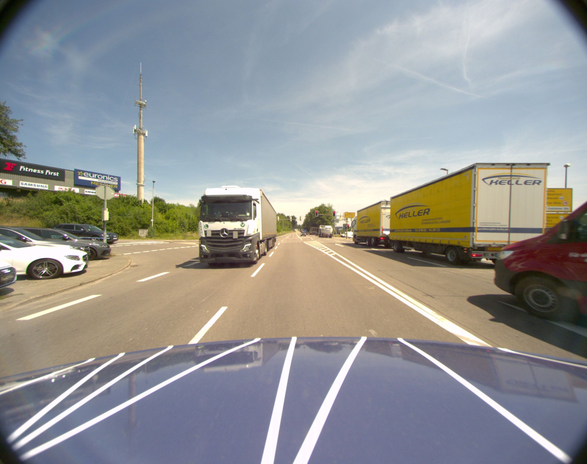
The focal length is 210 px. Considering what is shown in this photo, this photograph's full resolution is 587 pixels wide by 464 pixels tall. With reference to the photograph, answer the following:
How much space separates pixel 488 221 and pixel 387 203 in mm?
9632

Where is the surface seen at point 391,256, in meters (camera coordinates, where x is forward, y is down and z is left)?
(12.75, 1.39, -6.01)

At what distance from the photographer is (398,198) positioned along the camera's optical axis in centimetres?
1414

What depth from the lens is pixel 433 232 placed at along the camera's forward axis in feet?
33.4

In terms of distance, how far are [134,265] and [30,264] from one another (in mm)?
4856

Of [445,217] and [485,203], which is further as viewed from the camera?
[445,217]

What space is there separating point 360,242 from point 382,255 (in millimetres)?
9430

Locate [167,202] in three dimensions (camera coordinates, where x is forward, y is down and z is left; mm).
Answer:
(43907, -6751, 27090)

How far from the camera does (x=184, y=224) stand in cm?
3804

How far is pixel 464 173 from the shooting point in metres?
8.36

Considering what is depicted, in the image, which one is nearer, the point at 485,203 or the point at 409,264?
the point at 485,203

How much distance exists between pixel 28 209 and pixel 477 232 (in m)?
43.3

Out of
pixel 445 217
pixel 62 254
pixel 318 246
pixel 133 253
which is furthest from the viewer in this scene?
pixel 318 246

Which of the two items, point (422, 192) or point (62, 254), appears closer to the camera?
point (62, 254)

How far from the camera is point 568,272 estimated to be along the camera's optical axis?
3.02 metres

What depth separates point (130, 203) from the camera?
31.3 meters

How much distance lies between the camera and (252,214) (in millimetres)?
9343

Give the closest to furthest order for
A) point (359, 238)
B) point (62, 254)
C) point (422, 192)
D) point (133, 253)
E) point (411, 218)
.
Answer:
point (62, 254) < point (422, 192) < point (411, 218) < point (133, 253) < point (359, 238)

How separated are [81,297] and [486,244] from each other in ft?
43.0

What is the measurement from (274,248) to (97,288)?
48.1 ft

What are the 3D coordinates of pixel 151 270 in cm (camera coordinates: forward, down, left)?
(975, 171, 677)

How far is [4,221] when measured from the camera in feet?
75.4

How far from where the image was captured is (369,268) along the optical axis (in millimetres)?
8936
